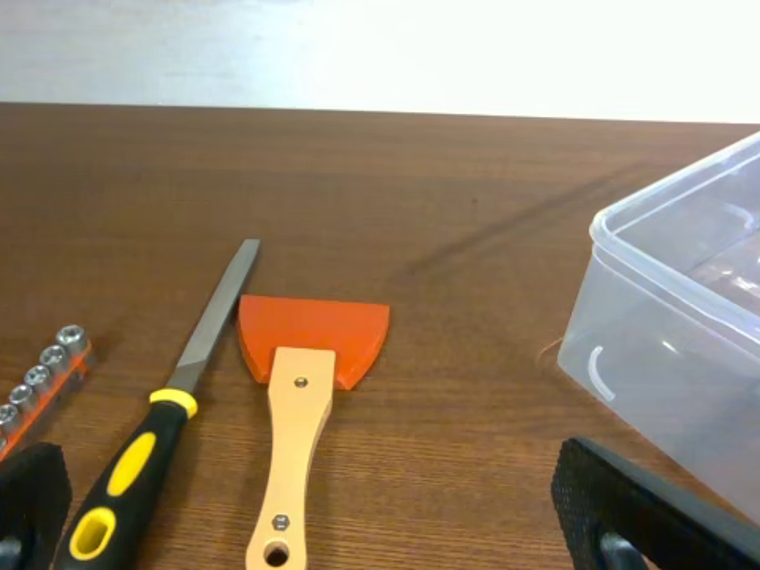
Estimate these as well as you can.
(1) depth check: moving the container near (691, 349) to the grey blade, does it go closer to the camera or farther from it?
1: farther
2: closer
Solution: 1
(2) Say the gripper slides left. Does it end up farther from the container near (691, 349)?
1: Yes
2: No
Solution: 1
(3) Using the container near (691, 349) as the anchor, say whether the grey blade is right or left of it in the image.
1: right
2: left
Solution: 2
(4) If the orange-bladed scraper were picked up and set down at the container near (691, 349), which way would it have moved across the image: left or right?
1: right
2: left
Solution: 1
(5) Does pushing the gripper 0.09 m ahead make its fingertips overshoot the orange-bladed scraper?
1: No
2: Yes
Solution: 1
